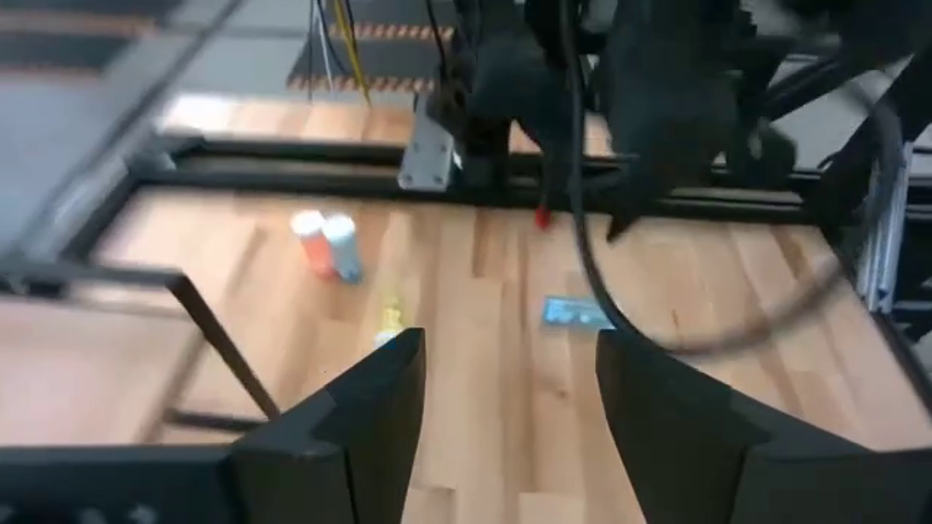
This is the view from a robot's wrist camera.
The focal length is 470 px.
<question>Left or right: where is the white cap at (309, 220) relative to the jaws?
[A] right
[B] left</question>
<answer>B</answer>
<question>How far in the gripper's pointing direction does the white cap at (309, 220) lie beyond the fingertips?
[A] 28.6 centimeters
[B] 17.1 centimeters</question>
<answer>A</answer>
